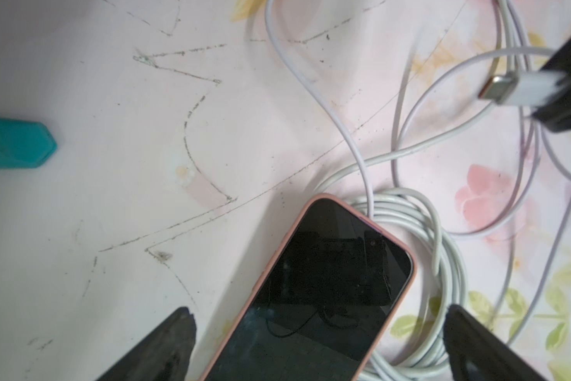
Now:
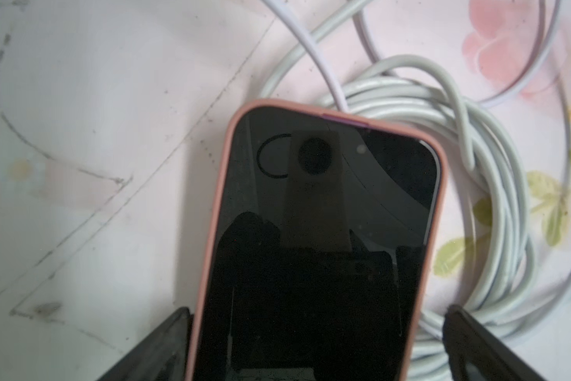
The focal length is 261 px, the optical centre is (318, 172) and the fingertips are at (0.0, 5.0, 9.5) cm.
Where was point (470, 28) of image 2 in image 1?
[465, 183]
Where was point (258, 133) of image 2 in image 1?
[321, 211]
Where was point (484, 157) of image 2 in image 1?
[445, 271]
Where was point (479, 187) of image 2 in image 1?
[437, 288]
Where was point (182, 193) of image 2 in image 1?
[259, 219]
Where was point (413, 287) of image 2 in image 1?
[374, 332]
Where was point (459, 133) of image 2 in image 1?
[434, 249]
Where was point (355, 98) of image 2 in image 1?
[378, 204]
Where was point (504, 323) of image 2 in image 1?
out of view
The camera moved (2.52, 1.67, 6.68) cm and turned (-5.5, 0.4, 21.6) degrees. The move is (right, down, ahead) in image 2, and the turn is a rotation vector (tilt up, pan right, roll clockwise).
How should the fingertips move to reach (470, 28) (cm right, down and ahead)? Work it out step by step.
Match in image 1: (465, 183)
Lens distortion: small, but non-square pixels can throw off triangulation
Depth by eye ≈ 13.5 cm
Right of the camera ≈ 7.9 cm
Down from the camera ≈ -7.0 cm
From the fingertips = (right, down, depth) - fingertips = (7.9, -7.0, 13.5) - (0.0, 5.0, 9.5) = (7.9, -12.0, 4.0) cm
If I closed now, would that point be between the fingertips? no
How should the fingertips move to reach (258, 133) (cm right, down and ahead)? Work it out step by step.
Match in image 1: (321, 211)
Lens distortion: small
Without the rotation = (321, 211) rotated by (5.5, -0.4, -21.6) degrees = (329, 183)
Shift in x = 329 - 258 = 71 px
Pixels from centre = 329 - 318 = 11 px
Depth = (focal length × move right - pixels from centre × move ahead) / shift = (261 × 2.52 - 11 × 6.68) / 71 = (657.72 - 73.48) / 71 = 584.24 / 71 = 8.2 cm
Right of the camera = (x - centre x) × depth / focal length = (258 - 318) × 8.2 / 261 = -1.9 cm
Down from the camera = (y - centre y) × depth / focal length = (133 - 172) × 8.2 / 261 = -1.2 cm
From the fingertips = (right, down, depth) - fingertips = (-1.9, -1.2, 8.2) - (0.0, 5.0, 9.5) = (-1.9, -6.2, -1.3) cm
If I closed now, would that point be between the fingertips? no
